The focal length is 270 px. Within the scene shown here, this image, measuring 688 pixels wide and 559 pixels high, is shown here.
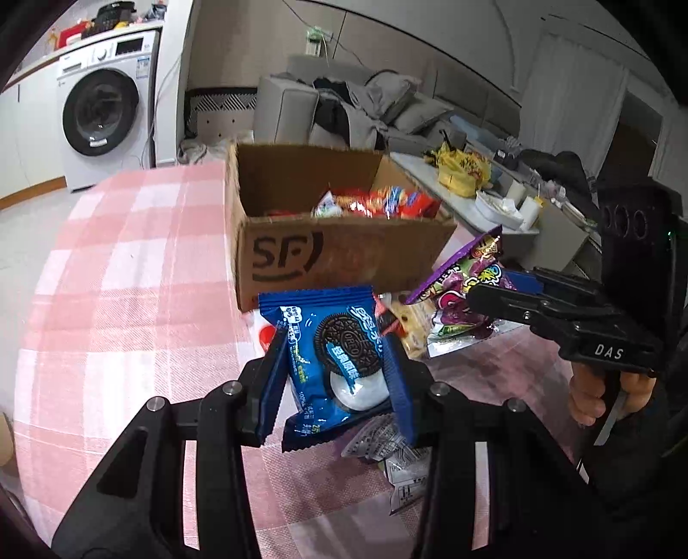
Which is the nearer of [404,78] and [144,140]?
[144,140]

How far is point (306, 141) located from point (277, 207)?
1.144 m

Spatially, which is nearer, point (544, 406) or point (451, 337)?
point (451, 337)

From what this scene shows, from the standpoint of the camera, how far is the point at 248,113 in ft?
5.722

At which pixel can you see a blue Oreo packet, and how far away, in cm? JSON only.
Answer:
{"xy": [340, 365], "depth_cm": 11.6}

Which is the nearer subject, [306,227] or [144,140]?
[306,227]

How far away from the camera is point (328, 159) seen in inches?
13.04

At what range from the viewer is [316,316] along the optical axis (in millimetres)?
136

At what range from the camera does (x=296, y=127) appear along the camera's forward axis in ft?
4.011

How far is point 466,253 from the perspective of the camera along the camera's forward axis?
172 millimetres

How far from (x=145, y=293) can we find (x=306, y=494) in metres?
0.240

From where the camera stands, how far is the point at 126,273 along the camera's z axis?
0.752 ft

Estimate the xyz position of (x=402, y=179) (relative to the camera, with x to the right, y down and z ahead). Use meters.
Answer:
(0.080, -0.116, 0.311)

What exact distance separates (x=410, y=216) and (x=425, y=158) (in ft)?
3.526

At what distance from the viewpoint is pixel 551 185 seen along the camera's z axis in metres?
1.045

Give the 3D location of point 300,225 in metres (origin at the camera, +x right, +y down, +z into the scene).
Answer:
(-0.030, -0.037, 0.205)

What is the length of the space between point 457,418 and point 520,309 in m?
0.099

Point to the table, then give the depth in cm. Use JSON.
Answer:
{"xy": [129, 300], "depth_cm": 20.9}

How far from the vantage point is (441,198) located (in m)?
0.862
